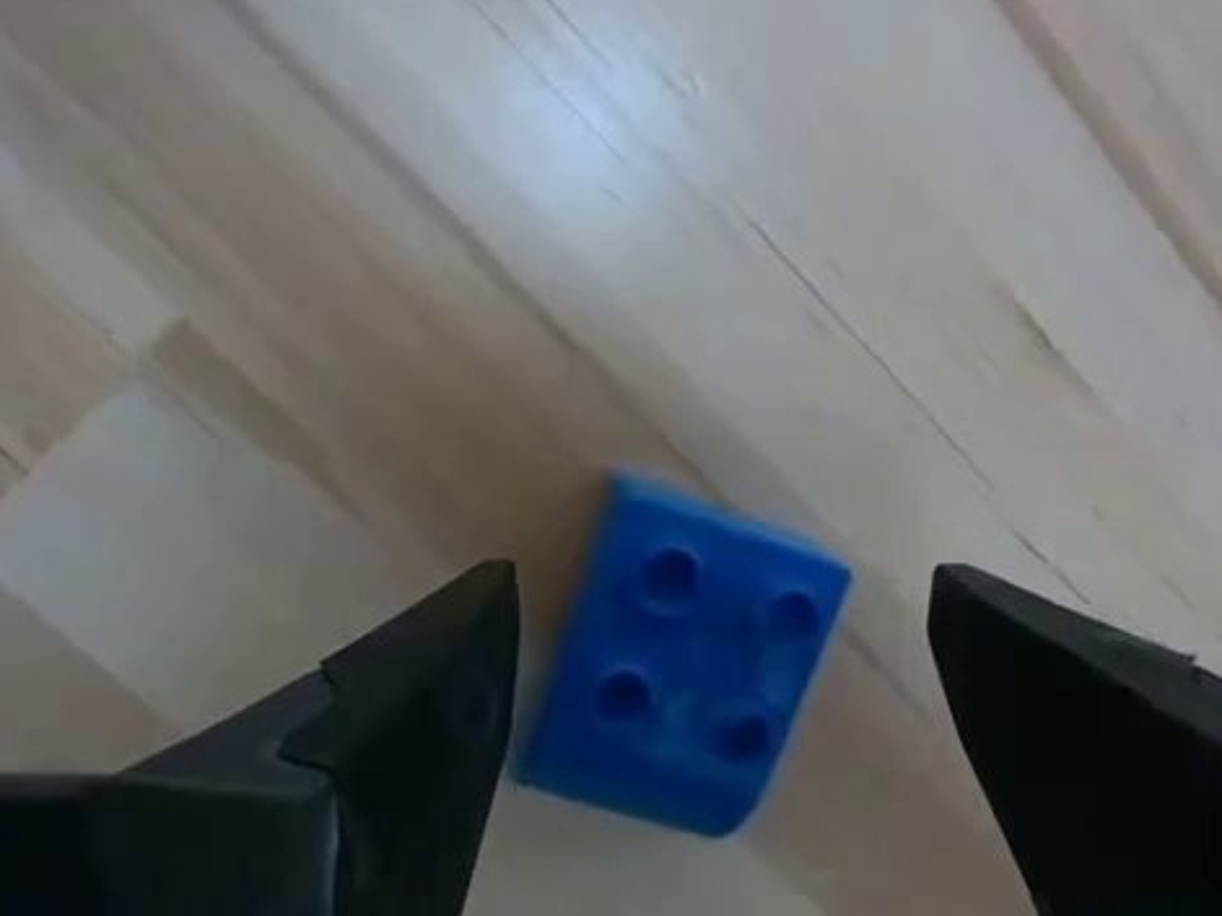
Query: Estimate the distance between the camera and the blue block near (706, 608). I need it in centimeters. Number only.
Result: 10.7
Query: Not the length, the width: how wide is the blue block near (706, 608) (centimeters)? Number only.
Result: 3.1
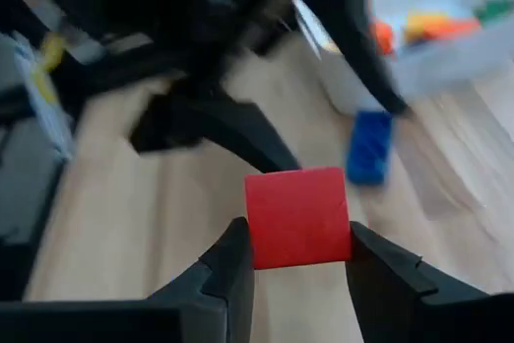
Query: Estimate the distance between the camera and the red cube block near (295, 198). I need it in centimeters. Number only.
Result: 9.6
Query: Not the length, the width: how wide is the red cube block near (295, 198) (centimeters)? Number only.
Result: 2.9
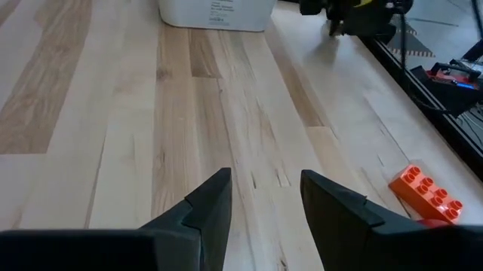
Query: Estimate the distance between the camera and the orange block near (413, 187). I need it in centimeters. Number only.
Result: 25.7
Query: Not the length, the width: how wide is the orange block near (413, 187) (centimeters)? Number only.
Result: 3.6
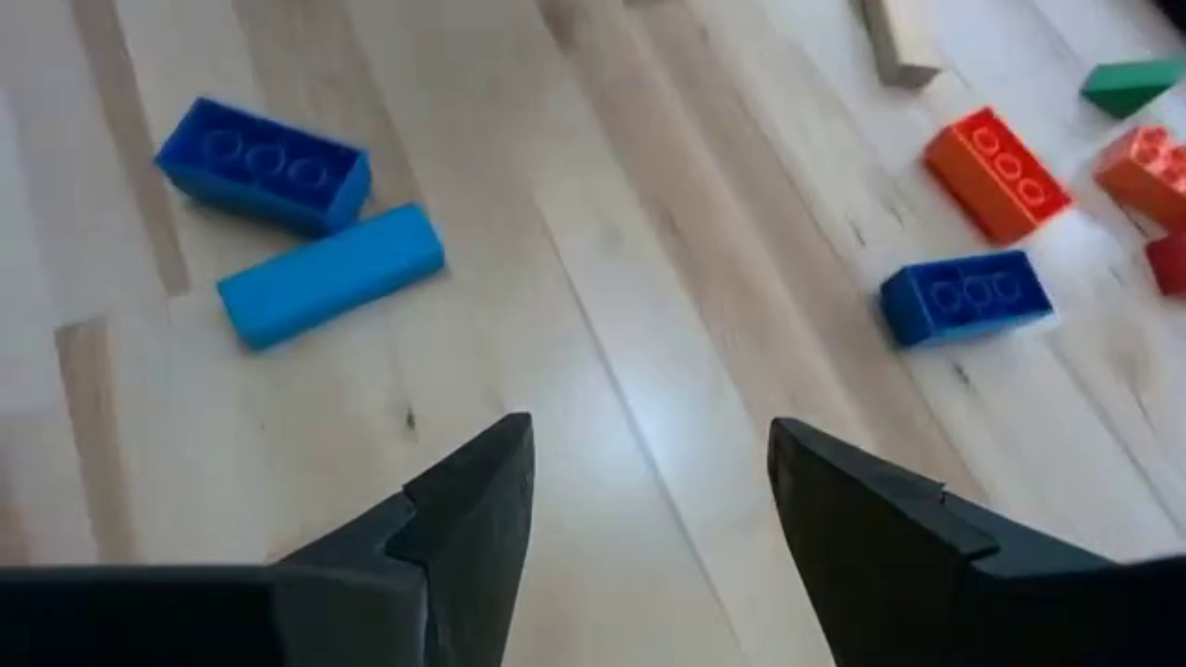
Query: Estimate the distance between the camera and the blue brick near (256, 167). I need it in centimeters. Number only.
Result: 21.8
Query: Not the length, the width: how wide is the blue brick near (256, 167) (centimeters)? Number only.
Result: 3.4
